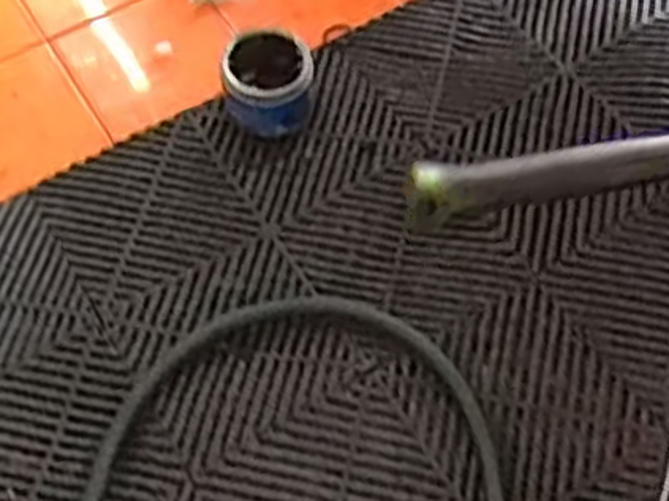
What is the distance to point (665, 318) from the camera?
101.8 centimetres

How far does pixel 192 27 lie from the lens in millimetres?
1261

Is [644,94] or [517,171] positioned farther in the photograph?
[644,94]

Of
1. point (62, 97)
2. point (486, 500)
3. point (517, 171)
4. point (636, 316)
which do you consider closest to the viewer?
point (517, 171)

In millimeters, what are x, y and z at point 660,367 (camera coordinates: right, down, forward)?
(318, 114, 988)

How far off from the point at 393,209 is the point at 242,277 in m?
0.182

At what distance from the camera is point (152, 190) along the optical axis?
3.702 feet

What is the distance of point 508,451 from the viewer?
952 millimetres

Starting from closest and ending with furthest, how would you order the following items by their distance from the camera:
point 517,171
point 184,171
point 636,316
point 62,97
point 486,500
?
point 517,171 < point 486,500 < point 636,316 < point 184,171 < point 62,97

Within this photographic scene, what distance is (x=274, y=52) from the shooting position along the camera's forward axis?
1.139 m

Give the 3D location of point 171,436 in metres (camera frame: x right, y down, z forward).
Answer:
(-0.157, 0.180, 0.972)

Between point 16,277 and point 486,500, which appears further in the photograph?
point 16,277

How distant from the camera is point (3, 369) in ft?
3.362

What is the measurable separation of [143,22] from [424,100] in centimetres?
37.0

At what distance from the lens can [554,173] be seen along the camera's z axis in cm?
54.6

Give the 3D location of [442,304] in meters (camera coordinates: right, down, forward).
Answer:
(0.110, 0.055, 1.033)

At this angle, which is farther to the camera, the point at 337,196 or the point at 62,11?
the point at 62,11

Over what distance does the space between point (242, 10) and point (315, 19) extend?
0.307 ft

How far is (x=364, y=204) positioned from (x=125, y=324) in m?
0.287

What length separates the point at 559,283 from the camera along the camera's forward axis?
3.407ft

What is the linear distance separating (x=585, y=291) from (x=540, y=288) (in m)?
0.047

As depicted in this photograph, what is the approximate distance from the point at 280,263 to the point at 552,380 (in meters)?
0.303

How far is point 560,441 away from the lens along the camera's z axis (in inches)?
37.54
